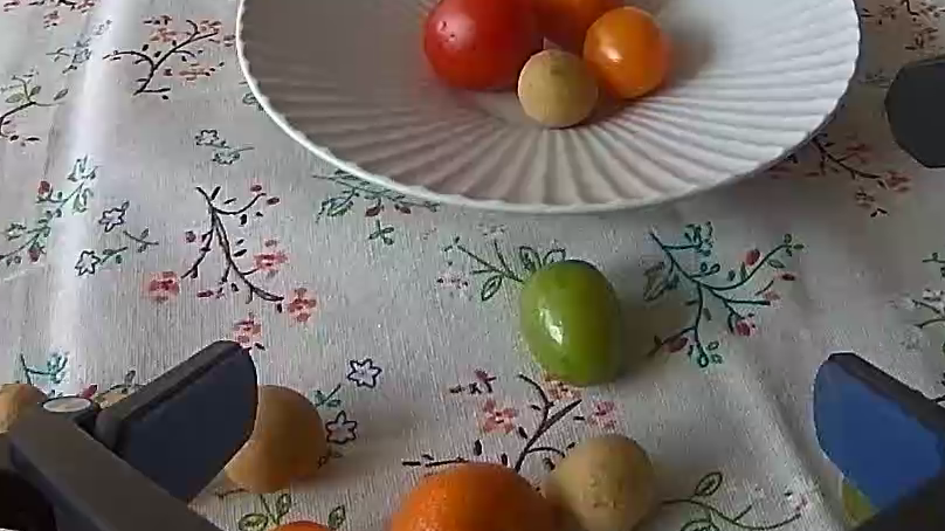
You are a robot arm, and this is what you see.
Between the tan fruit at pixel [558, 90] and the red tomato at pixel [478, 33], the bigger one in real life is the red tomato.
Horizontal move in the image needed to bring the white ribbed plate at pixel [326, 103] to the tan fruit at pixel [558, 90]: right.
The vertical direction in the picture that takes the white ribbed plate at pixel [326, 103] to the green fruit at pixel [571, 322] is down.
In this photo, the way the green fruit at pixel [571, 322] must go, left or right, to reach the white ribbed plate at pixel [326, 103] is left.
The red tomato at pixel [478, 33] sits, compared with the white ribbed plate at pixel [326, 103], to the right in the photo.
